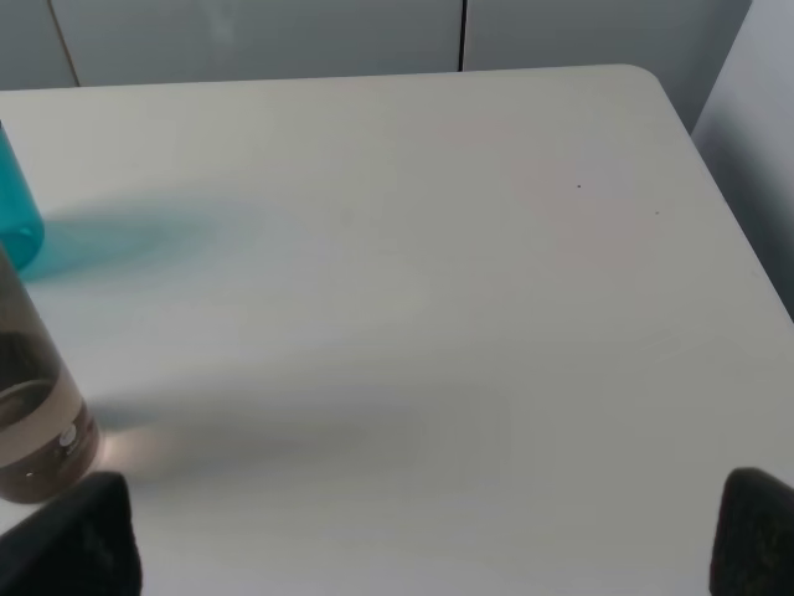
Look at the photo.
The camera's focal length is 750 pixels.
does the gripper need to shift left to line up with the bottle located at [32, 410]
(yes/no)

Yes.

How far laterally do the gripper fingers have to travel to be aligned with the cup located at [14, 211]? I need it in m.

Left 0.235 metres.

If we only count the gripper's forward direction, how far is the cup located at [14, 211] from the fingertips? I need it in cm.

Approx. 37.6 centimetres.

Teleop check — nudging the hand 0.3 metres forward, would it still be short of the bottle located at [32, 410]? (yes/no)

No.

